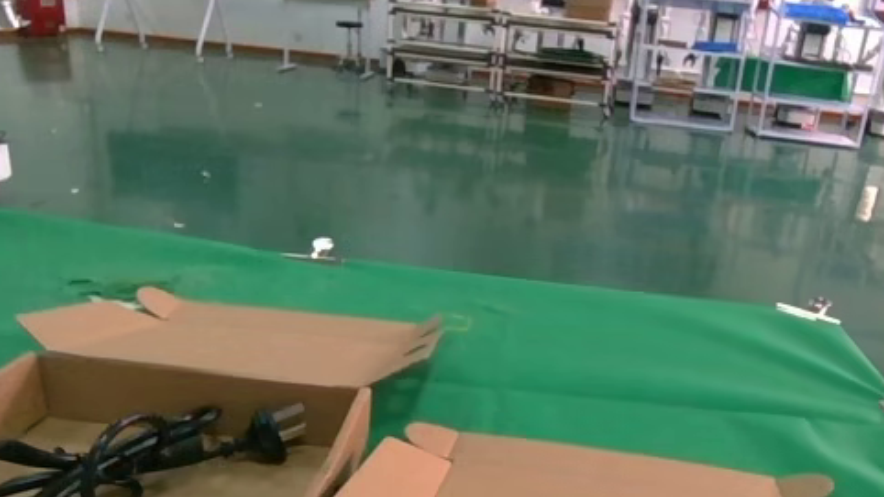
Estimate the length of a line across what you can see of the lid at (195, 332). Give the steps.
Actual size ≈ 31.5 cm
Edge pixels: (24, 314), (428, 357)
Size in the image = √((428 - 24)² + (357 - 314)²) = 406 px
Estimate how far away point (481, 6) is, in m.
6.122
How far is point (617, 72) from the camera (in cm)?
625.0
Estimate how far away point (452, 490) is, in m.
0.458
